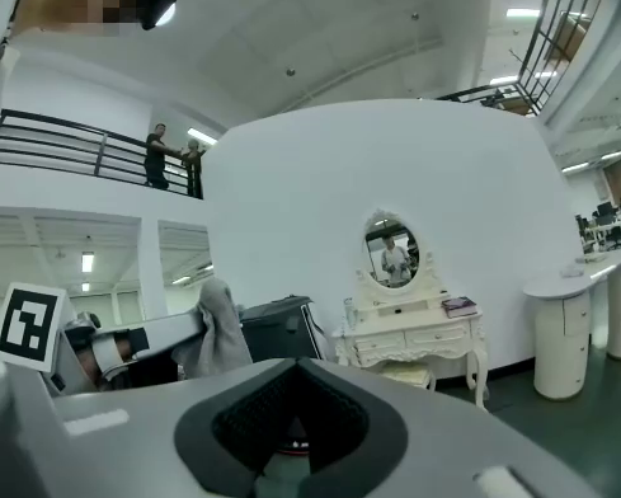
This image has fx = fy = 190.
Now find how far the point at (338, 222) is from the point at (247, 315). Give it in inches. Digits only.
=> 42.9
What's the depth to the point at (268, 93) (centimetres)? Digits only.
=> 379.0
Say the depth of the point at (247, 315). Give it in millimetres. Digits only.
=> 1187
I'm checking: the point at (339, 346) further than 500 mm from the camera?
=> Yes
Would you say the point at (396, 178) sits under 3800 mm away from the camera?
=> Yes
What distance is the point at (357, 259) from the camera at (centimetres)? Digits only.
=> 161.3
